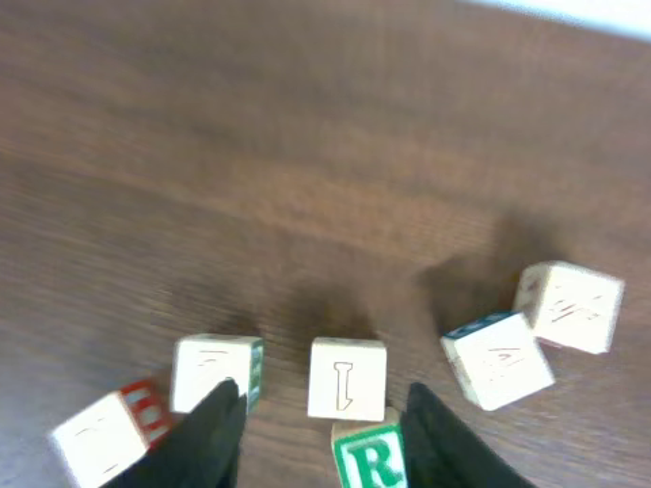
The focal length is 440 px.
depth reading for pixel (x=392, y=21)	24 cm
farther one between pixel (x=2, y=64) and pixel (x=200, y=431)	pixel (x=2, y=64)
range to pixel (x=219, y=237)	22 cm
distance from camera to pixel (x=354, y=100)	23 cm
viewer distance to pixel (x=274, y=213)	22 cm
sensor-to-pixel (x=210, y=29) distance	24 cm
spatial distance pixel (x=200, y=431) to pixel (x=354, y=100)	20 cm
